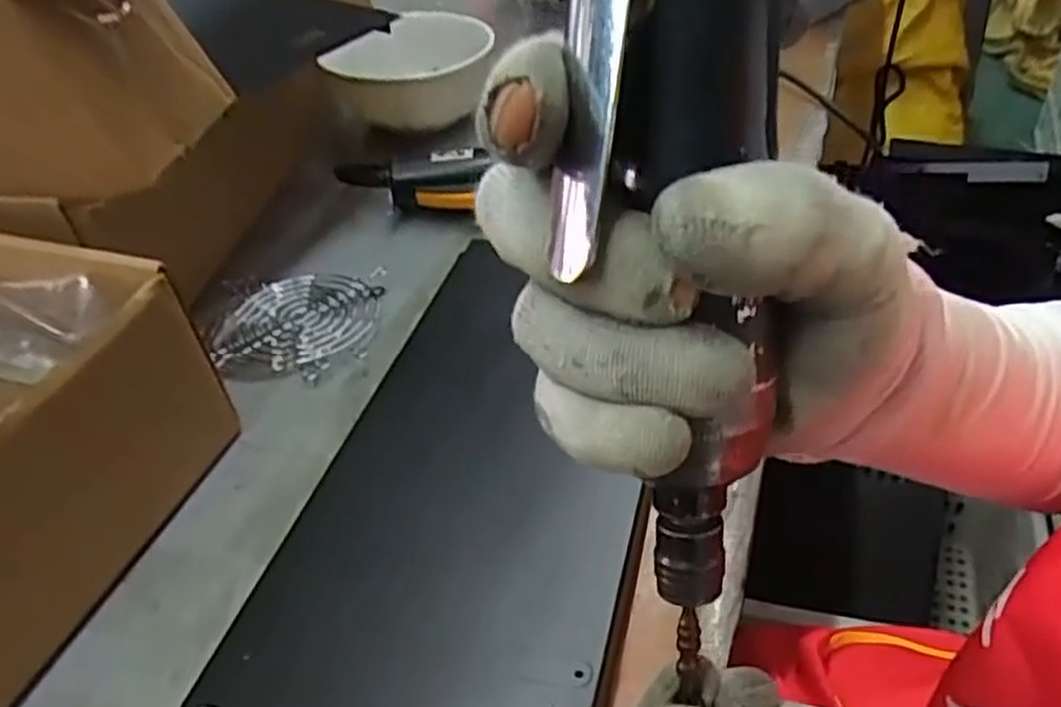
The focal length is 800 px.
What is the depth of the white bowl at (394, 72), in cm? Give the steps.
Edges: (316, 64), (490, 64)
Physical span ≈ 14.9 cm
Span in the image = 490 − 316 = 174 px
Depth = focal length × physical span ÷ span in the image = 800 × 14.9 ÷ 174 = 68.5 cm
